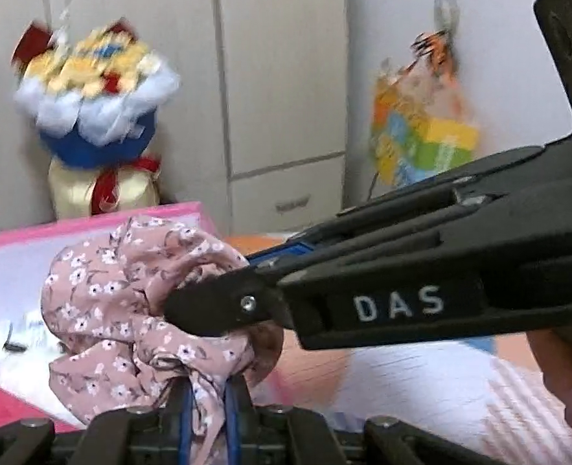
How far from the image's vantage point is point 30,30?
0.68 metres

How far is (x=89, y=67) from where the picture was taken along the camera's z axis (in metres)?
0.66

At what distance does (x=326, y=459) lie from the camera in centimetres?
8.0

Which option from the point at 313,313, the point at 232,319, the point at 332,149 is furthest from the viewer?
the point at 332,149

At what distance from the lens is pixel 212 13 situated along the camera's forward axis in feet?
3.16

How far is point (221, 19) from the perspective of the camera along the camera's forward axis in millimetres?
980

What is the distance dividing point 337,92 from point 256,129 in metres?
0.25

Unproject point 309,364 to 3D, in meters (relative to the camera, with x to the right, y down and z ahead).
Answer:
(0.021, 0.108, 0.391)

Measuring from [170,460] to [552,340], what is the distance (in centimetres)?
11.2

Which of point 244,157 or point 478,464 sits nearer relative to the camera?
point 478,464

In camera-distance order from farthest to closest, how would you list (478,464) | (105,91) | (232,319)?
(105,91) > (232,319) > (478,464)

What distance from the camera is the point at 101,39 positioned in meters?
0.71

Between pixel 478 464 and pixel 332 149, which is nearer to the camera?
pixel 478 464

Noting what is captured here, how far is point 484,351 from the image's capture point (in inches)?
16.28

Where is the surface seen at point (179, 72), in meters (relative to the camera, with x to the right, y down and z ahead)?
(-0.218, -0.347, 0.984)

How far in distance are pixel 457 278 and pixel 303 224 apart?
1.24 m

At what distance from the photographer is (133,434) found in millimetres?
93

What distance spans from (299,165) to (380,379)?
0.92 m

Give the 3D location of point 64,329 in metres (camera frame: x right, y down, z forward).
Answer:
(-0.079, 0.034, 0.159)

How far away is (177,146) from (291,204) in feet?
1.21

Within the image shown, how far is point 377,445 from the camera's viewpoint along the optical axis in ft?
0.29

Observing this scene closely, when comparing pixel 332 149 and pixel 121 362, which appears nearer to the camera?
pixel 121 362

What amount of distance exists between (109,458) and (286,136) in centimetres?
115.4
